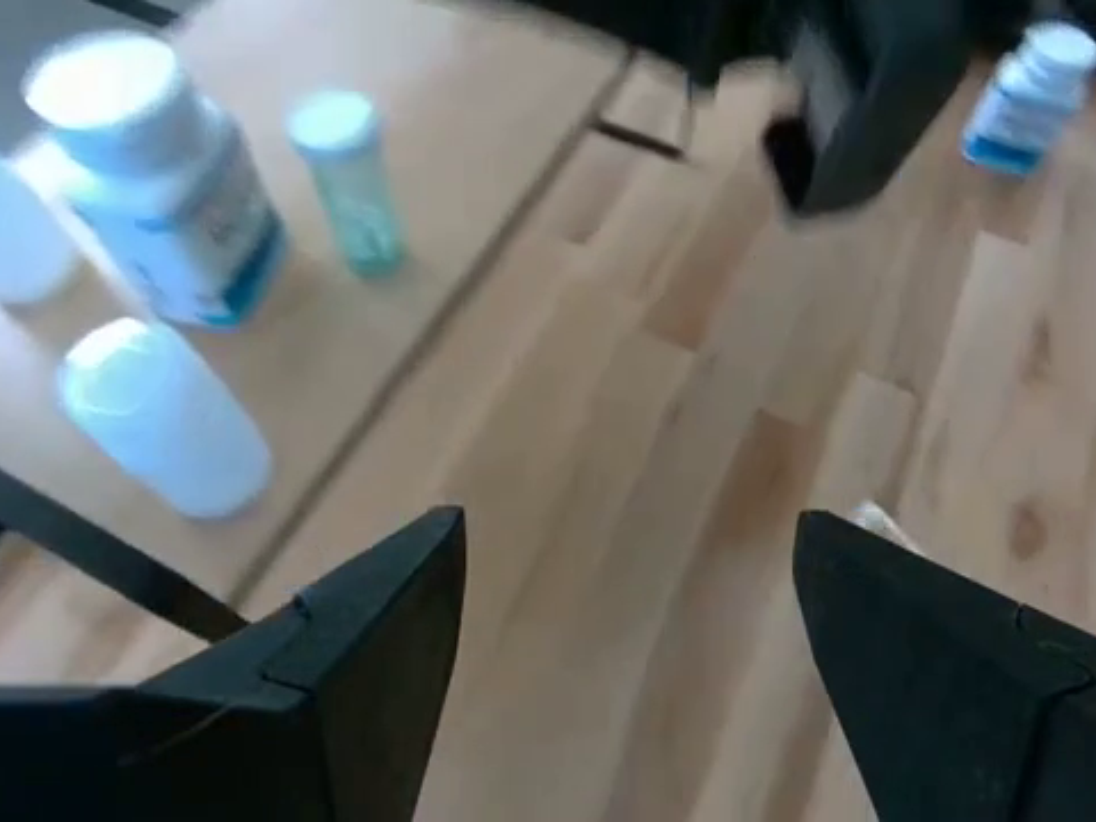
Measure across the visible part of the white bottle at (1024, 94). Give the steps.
Physical size ≈ 5.2 cm
Edge pixels: (994, 78), (1069, 117)
Size in pixels = √((1069 - 994)² + (117 - 78)²) = 85 px
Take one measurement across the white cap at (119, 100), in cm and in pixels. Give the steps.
Physical size ≈ 3.7 cm
Edge pixels: (49, 126), (186, 76)
Size in pixels = √((186 - 49)² + (126 - 76)²) = 146 px
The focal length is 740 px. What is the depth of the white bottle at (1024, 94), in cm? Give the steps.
Depth = focal length · physical size / size in pixels = 740 · 5.2 / 85 = 45.3 cm
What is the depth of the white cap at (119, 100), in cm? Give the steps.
Depth = focal length · physical size / size in pixels = 740 · 3.7 / 146 = 18.8 cm
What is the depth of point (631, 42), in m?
0.18
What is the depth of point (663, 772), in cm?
32.8
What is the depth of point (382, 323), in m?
0.26
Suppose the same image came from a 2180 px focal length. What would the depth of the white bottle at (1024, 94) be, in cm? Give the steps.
Depth = focal length · physical size / size in pixels = 2180 · 5.2 / 85 = 133.4 cm
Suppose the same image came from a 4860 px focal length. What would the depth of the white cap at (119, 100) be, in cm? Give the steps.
Depth = focal length · physical size / size in pixels = 4860 · 3.7 / 146 = 123.2 cm
